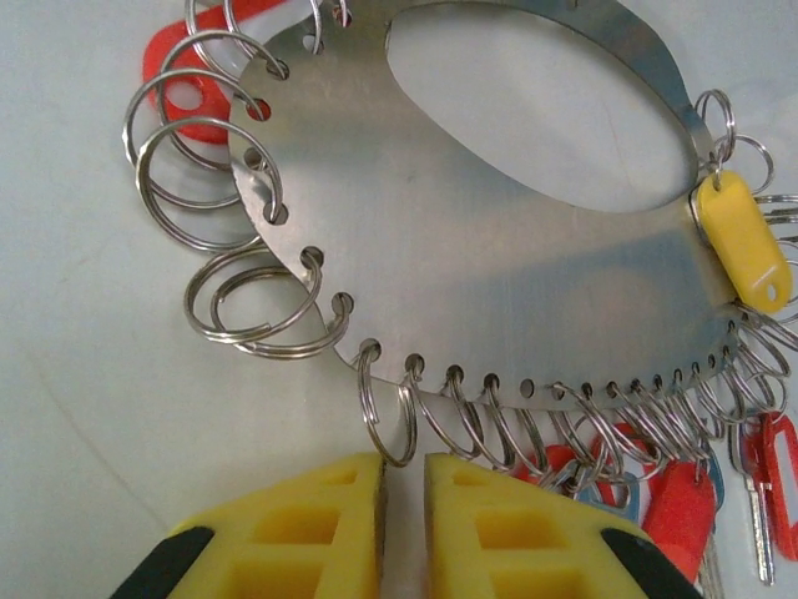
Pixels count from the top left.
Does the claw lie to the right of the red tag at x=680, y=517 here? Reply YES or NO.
NO
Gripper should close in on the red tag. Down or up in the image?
Down
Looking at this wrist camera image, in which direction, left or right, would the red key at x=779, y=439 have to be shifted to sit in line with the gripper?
Left
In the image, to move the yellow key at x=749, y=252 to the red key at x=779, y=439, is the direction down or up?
Down
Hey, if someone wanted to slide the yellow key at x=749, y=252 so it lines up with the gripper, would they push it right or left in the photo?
Left
